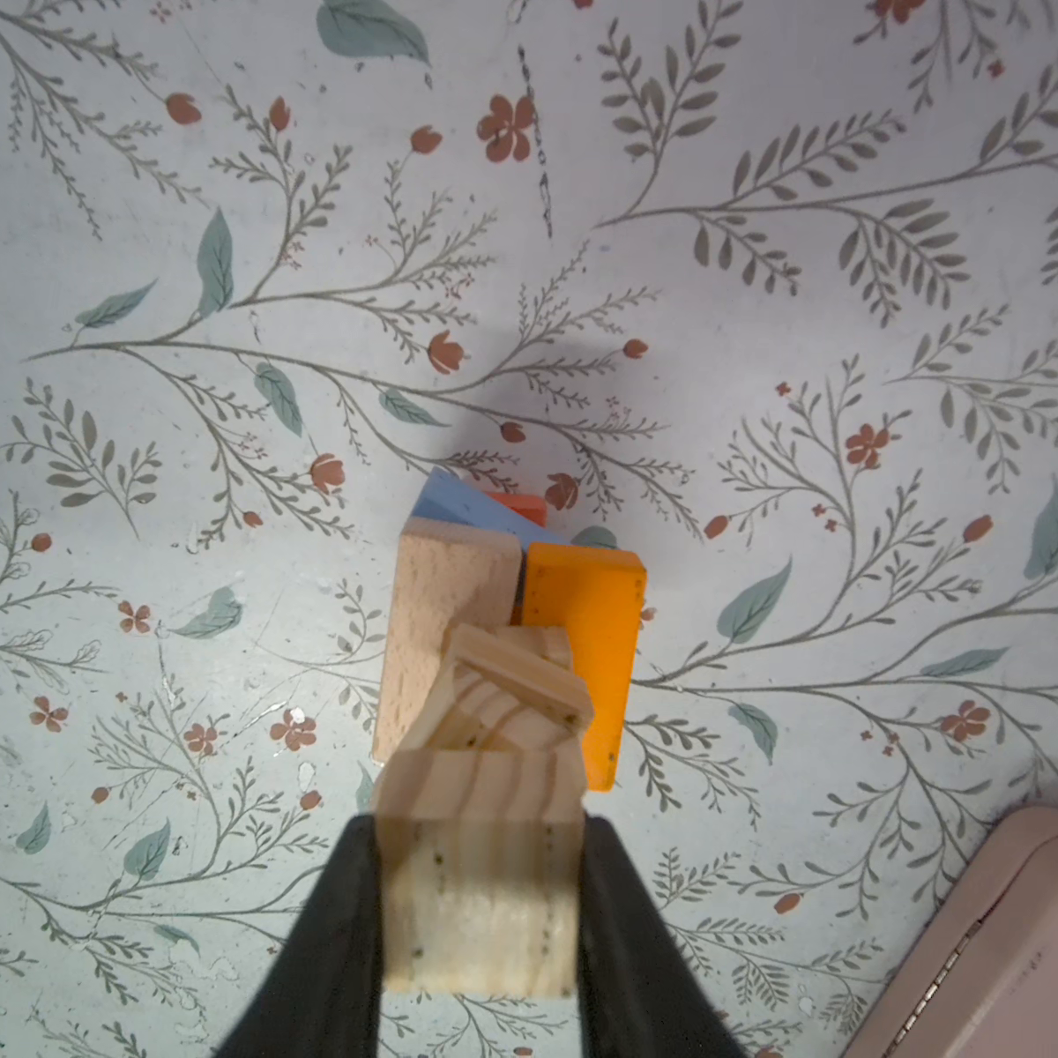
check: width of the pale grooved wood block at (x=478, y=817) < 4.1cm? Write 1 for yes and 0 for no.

1

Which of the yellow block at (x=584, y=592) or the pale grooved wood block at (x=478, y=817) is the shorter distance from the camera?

The pale grooved wood block.

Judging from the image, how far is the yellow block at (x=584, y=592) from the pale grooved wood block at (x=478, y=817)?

6.7cm.

